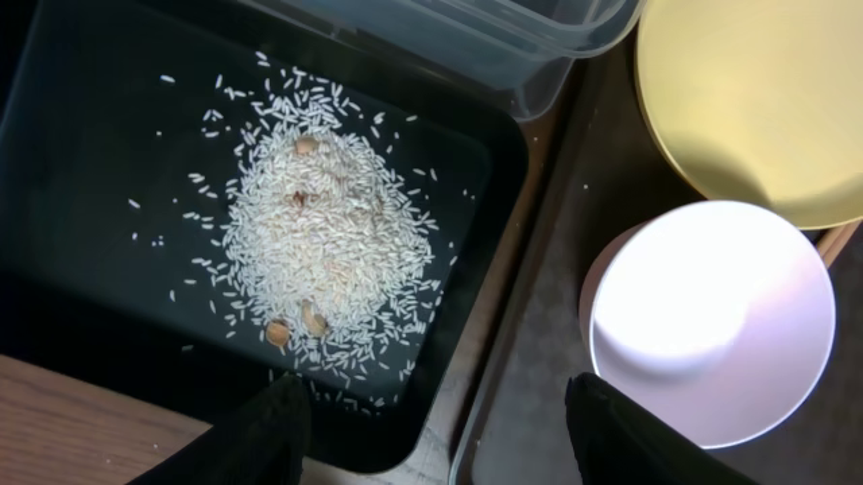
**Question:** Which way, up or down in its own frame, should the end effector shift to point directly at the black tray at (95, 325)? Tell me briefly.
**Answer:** Move down.

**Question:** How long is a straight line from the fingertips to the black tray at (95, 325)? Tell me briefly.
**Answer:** I estimate 233mm.

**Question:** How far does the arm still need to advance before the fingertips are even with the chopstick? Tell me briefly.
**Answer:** Looks like 157mm.

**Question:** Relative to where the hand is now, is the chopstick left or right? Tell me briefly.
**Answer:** That's right.

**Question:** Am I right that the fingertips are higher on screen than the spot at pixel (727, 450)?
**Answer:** Yes.

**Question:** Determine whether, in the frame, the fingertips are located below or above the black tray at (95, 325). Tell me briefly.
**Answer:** The fingertips appear below the black tray at (95, 325) in the frame.

